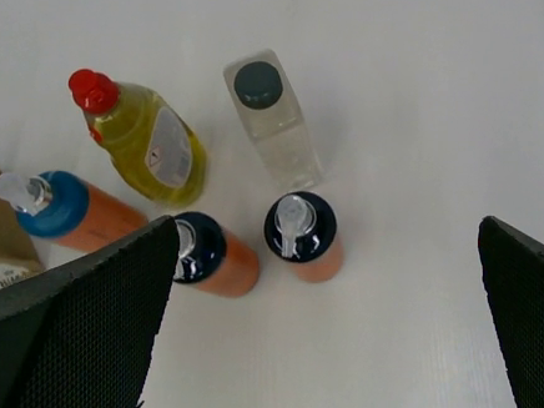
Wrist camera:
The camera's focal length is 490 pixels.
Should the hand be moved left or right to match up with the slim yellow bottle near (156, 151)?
left

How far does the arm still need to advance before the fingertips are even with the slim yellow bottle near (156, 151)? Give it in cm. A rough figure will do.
about 20 centimetres

